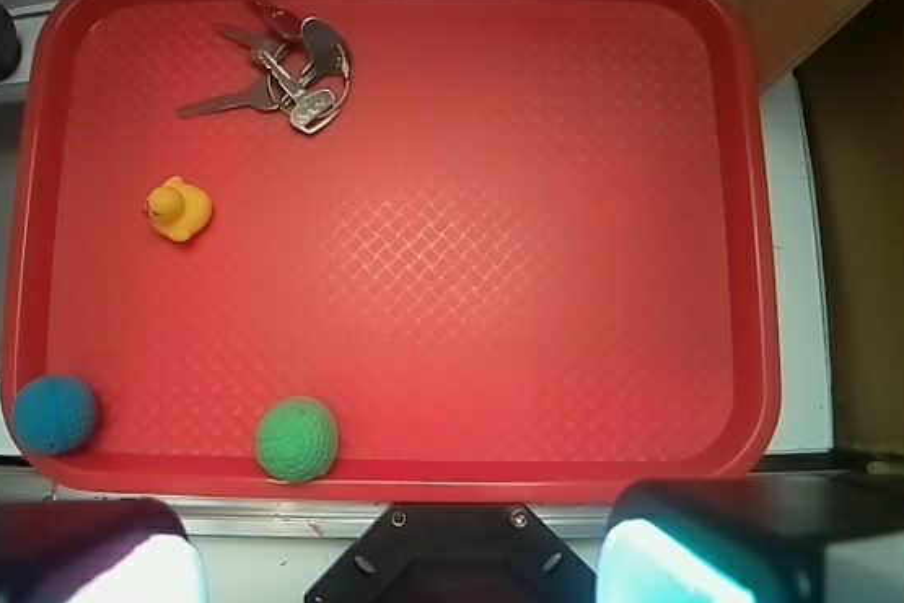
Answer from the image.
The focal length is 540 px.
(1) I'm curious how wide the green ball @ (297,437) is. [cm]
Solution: From the image, the width of the green ball @ (297,437) is estimated at 3.8 centimeters.
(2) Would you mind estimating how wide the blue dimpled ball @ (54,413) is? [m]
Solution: The span of the blue dimpled ball @ (54,413) from edge to edge is 0.040 meters.
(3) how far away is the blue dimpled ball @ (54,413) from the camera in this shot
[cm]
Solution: The blue dimpled ball @ (54,413) appears at a camera distance of 26.1 centimeters.
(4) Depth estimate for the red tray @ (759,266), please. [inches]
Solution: From the viewpoint of this photo, the red tray @ (759,266) is 10.8 inches away.
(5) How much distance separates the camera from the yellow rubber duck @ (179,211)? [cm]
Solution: The z-distance from the camera to the yellow rubber duck @ (179,211) is 28.4 centimeters.
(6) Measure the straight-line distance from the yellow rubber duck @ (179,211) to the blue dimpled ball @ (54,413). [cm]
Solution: From the yellow rubber duck @ (179,211) to the blue dimpled ball @ (54,413) it is 12.1 centimeters.
